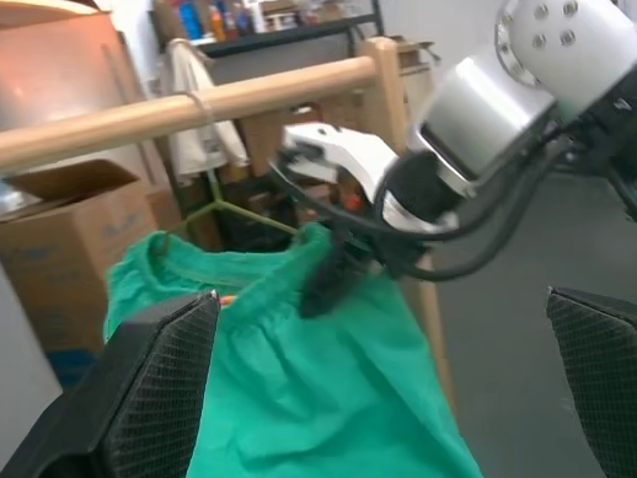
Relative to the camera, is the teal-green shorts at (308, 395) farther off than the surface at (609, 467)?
Yes

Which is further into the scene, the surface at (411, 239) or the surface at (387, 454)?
The surface at (387, 454)

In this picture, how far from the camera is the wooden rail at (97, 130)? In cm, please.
About 34.8 centimeters

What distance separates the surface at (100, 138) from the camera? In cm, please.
About 34.9 centimeters

